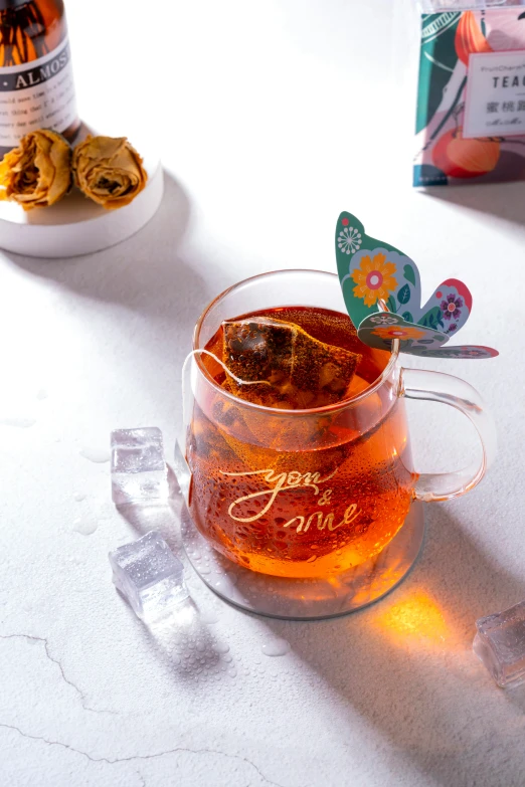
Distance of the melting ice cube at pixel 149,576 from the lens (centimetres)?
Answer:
57.3 centimetres from the camera.
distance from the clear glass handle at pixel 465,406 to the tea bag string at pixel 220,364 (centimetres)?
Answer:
~9.0 centimetres
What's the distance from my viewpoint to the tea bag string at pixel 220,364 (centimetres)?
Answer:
Depth: 55.2 centimetres.
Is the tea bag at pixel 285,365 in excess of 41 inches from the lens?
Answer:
No.
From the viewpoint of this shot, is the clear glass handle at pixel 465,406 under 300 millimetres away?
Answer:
No.
